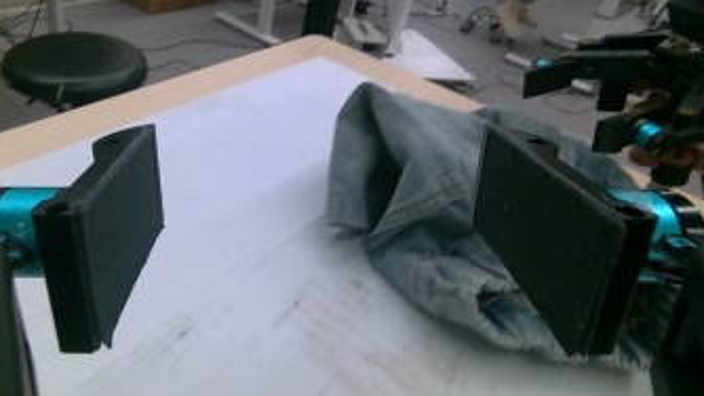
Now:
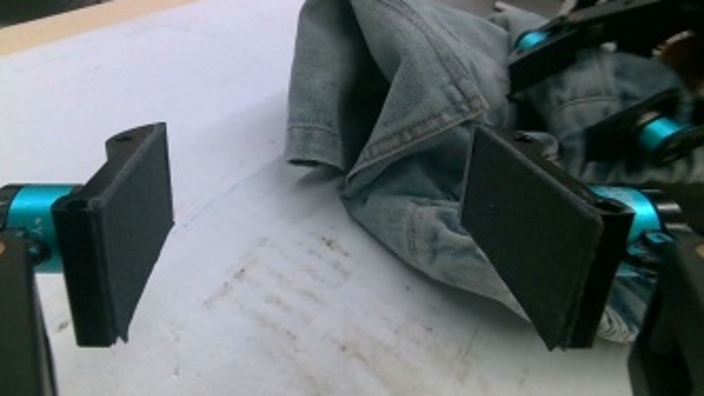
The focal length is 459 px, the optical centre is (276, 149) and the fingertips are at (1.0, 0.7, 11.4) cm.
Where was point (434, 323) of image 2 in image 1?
[431, 344]
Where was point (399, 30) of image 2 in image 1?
[407, 136]
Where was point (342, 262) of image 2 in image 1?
[366, 298]
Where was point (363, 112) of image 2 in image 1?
[382, 188]
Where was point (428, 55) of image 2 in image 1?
[427, 155]
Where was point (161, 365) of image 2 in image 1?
[243, 365]
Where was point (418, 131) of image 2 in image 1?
[420, 207]
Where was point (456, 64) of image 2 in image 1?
[447, 161]
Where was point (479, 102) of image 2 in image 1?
[463, 187]
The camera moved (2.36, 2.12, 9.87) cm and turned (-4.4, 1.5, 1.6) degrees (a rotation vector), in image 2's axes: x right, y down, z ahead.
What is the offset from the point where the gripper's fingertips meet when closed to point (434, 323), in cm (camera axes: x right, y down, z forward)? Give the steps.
Same point in image 1: (431, 344)
Lens distortion: small
With the camera's turn undone = (431, 344) rotated by (4.4, -1.5, -1.6) degrees = (418, 298)
Shift in y = 298 - 323 = -25 px
Pixels from centre = 298 - 149 = 149 px
Depth = (focal length · move down - pixels from centre · move ahead) / shift = (459 · 2.12 - 149 · 9.87) / (-25) = (973.08 - 1470.63) / (-25) = -497.55 / (-25) = 19.9 cm
Right of the camera = (x - centre x) · depth / focal length = (434 - 276) · 19.9 / 459 = 6.9 cm
Down from the camera = (y - centre y) · depth / focal length = (323 - 149) · 19.9 / 459 = 7.5 cm
Offset = (right, down, depth) - fingertips = (6.9, 7.5, 19.9) - (1.0, 0.7, 11.4) = (5.9, 6.8, 8.5) cm
Would closing now pinch that exact spot? no
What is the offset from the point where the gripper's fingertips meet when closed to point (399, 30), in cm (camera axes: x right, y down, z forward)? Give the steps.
Same point in image 1: (407, 136)
Lens distortion: small
With the camera's turn undone = (407, 136) rotated by (4.4, -1.5, -1.6) degrees = (394, 97)
Shift in y = 97 - 30 = 67 px
Pixels from centre = 97 - 149 = -52 px
Depth = (focal length · move down - pixels from centre · move ahead) / shift = (459 · 2.12 - (-52) · 9.87) / 67 = (973.08 - (-513.24)) / 67 = 1486.32 / 67 = 22.2 cm
Right of the camera = (x - centre x) · depth / focal length = (399 - 276) · 22.2 / 459 = 5.9 cm
Down from the camera = (y - centre y) · depth / focal length = (30 - 149) · 22.2 / 459 = -5.8 cm
Offset = (right, down, depth) - fingertips = (5.9, -5.8, 22.2) - (1.0, 0.7, 11.4) = (4.9, -6.5, 10.8) cm
Would closing now pinch that exact spot? no
